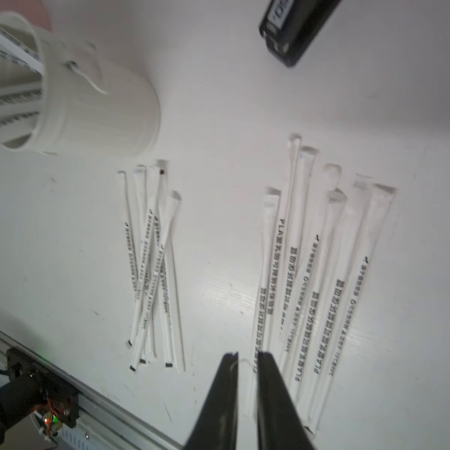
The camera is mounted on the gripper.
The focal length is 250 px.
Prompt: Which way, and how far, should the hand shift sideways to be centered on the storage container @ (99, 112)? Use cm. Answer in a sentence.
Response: To line the gripper up with the storage container @ (99, 112), it needs to move 12.6 centimetres left.

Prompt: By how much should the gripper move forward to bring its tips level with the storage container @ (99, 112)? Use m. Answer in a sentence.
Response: Looking down the gripper's axis, the fingertips are behind the storage container @ (99, 112) by 0.170 metres.

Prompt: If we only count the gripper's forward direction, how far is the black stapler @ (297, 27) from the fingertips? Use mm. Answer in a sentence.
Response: Projected onto the approach axis, the distance from the fingertips to the black stapler @ (297, 27) comes to 168 millimetres.

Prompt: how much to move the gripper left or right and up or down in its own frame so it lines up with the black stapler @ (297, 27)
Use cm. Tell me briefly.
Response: You'd move 3.9 centimetres right and 12.6 centimetres up.

